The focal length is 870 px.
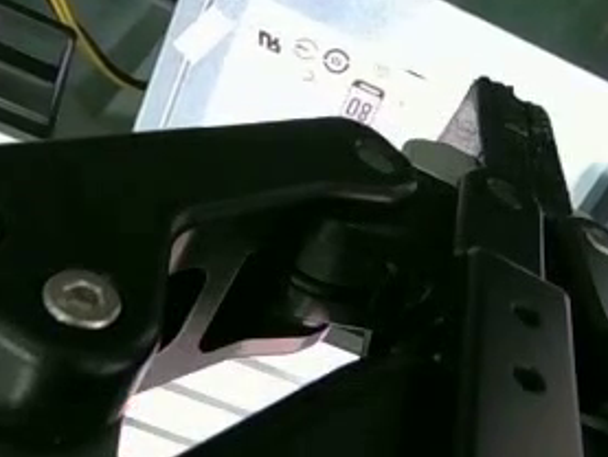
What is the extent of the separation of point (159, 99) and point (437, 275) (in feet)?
0.473

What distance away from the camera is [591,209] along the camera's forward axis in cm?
22.7

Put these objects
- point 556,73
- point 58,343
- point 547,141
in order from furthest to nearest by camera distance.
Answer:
point 556,73, point 547,141, point 58,343

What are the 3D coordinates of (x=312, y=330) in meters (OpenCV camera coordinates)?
(0.002, 0.014, 0.119)

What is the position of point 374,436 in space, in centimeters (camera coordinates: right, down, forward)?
(0.7, 1.9, 8.1)

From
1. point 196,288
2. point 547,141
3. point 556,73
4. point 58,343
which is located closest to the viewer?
point 58,343

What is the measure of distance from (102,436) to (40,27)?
0.177m

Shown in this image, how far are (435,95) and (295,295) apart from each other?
117 mm

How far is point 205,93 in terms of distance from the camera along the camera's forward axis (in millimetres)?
228

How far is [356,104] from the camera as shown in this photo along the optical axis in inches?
8.79

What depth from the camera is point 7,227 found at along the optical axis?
8.2 centimetres

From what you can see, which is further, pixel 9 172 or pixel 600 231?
pixel 600 231

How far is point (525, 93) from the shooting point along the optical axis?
8.39 inches

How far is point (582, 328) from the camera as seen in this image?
102 mm

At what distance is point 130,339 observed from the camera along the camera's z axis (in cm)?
7.6

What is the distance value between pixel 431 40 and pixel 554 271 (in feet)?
0.362

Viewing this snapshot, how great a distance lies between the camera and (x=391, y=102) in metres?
0.221

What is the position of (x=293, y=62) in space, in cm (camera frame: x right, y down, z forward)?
(-0.2, -4.2, 21.9)

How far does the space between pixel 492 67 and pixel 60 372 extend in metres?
0.162

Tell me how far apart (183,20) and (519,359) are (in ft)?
0.521

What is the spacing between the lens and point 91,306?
0.077 metres

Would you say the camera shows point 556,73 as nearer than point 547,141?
No

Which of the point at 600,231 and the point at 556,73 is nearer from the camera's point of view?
the point at 600,231
